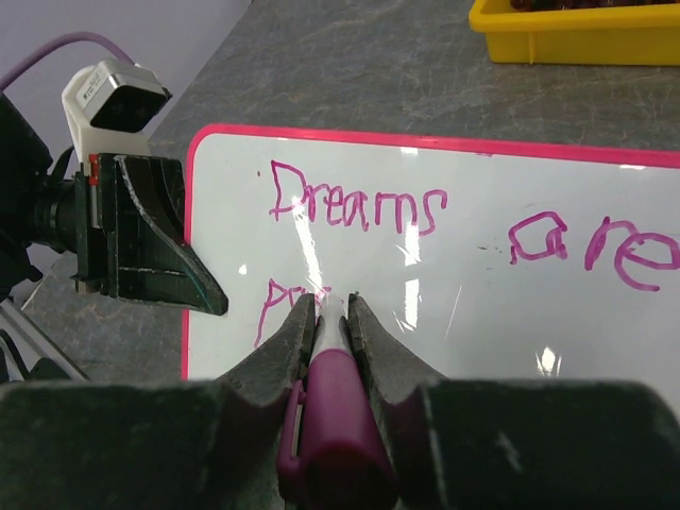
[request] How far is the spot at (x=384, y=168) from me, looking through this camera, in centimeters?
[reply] 20.7 cm
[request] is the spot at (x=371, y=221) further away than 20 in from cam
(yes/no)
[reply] No
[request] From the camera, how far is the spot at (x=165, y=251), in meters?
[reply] 0.281 m
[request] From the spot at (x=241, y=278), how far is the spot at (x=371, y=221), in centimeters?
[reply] 10.0 cm
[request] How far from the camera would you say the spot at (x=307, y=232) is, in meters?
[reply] 0.235 m
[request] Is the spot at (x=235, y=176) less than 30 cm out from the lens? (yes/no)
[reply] Yes
